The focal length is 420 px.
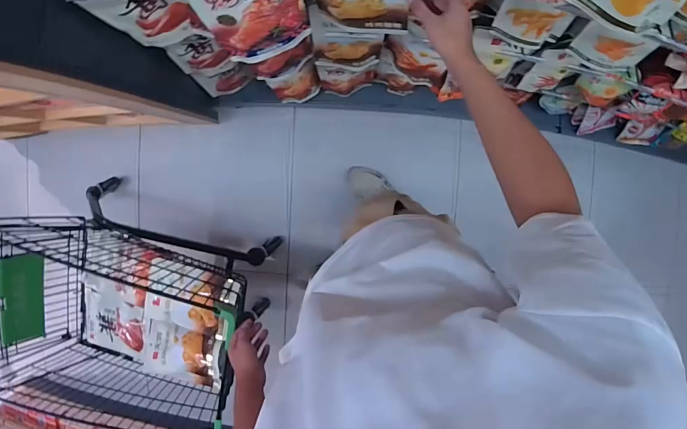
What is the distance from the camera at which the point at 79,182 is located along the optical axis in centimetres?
145.3

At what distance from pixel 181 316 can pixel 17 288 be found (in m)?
0.461

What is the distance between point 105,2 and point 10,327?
86.4cm

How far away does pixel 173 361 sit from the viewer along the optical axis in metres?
1.003

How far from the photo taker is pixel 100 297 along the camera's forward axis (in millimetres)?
1076

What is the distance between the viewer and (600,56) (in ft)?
2.347

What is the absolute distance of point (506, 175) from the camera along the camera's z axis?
45.5 cm

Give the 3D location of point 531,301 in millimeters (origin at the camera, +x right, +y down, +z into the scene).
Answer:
(123, 53, 249)

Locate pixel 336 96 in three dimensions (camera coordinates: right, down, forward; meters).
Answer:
(-0.015, -0.382, 1.338)

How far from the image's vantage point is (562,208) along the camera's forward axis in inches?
16.60

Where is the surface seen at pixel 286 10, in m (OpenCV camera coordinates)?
(-0.083, -0.339, 0.635)

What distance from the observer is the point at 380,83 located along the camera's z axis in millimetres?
1294

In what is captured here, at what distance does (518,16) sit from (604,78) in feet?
1.424

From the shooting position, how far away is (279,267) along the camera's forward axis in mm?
1493

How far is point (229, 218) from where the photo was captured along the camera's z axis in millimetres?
1483
